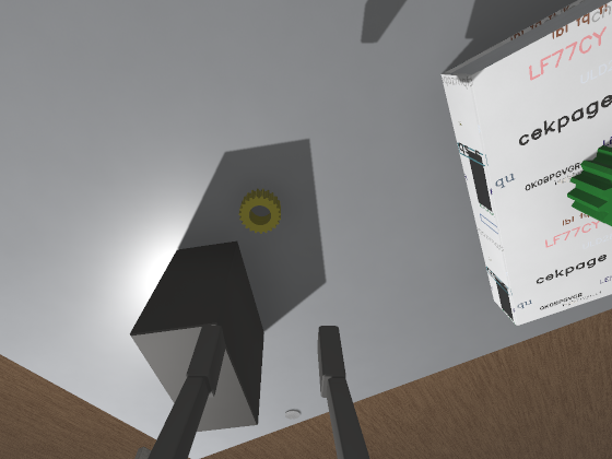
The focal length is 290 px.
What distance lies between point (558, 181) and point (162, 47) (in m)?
0.251

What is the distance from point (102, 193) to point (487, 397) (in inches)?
97.47

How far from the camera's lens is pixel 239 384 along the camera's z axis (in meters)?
0.183

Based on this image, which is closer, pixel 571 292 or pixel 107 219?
pixel 107 219

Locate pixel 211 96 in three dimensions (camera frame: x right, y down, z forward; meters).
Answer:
(-0.059, -0.081, 0.178)

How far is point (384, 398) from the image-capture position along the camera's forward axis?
1888mm

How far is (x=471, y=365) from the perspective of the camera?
5.805 feet

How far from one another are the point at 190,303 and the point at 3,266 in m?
0.185

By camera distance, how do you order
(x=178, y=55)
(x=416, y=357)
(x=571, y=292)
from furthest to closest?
(x=416, y=357), (x=571, y=292), (x=178, y=55)

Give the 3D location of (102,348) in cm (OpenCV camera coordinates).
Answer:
(-20.5, 11.8, 27.9)

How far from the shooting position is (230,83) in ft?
0.575

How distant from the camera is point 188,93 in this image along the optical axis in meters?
0.176

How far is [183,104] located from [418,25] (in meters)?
0.144

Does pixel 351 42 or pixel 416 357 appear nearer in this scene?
pixel 351 42

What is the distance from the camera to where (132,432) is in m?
1.911

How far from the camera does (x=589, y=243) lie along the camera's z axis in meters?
0.216

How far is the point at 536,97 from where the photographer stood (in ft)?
0.537
